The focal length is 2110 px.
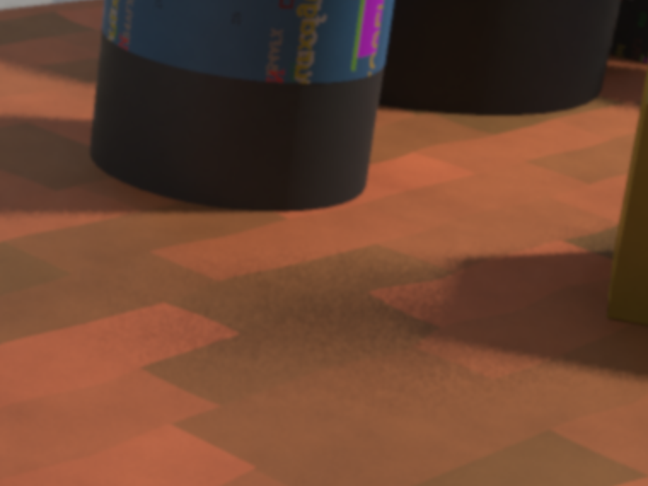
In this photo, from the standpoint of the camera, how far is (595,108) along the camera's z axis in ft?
2.631

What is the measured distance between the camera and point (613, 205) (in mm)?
683

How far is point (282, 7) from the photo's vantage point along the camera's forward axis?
60.8 cm

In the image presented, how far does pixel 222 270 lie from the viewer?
575mm

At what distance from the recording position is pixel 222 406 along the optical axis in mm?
488

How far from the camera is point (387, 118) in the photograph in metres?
0.748

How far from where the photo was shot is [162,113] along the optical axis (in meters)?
0.622

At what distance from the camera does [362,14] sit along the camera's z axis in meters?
0.624
